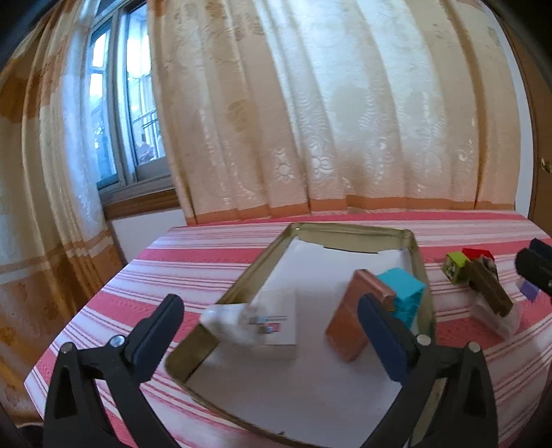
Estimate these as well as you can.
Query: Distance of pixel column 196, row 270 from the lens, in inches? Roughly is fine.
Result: 14 inches from the camera.
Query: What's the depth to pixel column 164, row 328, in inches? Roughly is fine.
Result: It's roughly 3 inches from the lens.
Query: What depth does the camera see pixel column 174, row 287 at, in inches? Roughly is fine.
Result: The depth is 12 inches.
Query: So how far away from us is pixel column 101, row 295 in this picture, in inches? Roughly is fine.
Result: Maybe 12 inches.
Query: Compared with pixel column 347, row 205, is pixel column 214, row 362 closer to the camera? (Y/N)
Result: Y
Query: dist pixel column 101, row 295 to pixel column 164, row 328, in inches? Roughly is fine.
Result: Estimated: 14 inches.
